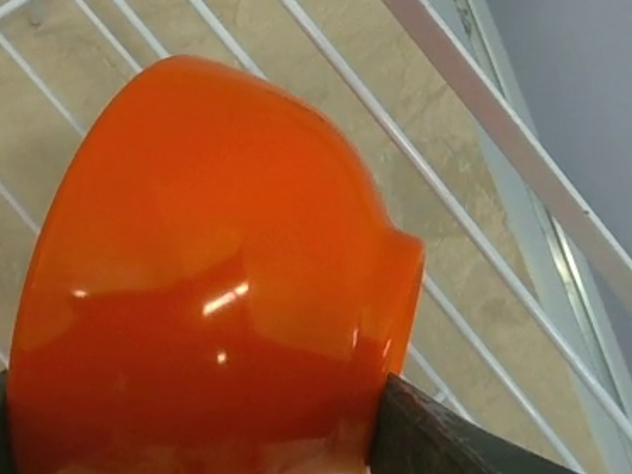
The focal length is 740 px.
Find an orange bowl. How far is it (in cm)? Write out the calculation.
Position in the image: (225, 274)
Endpoints: (33, 259), (384, 376)
Size in the image = sqrt((384 - 33)**2 + (376 - 259)**2) = 370 px
Real size ~ 6.3 cm
Distance = focal length * real size / size in the image = 740 * 6.3 / 370 = 12.6 cm
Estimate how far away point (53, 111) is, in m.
0.26
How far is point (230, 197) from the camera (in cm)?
12.5
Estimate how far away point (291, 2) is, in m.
0.20
